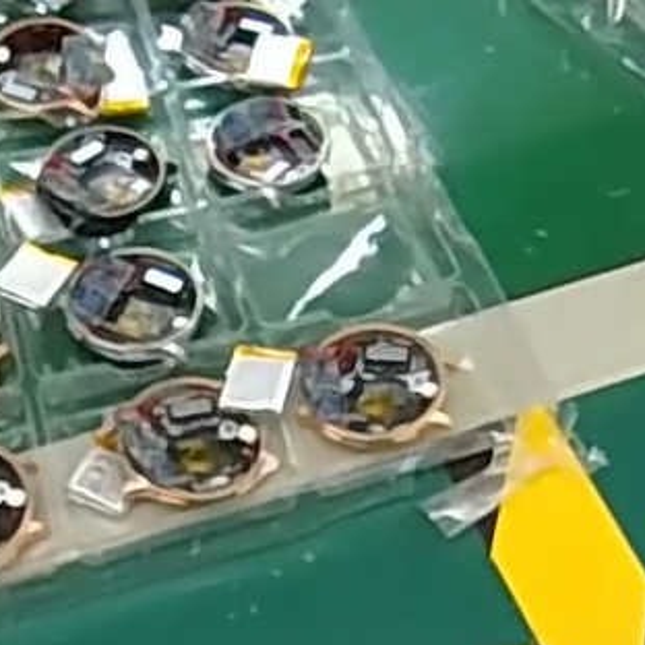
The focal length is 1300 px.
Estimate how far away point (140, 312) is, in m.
0.423
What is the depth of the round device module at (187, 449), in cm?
39.0
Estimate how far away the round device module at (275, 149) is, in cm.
47.2
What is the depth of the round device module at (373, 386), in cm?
40.3
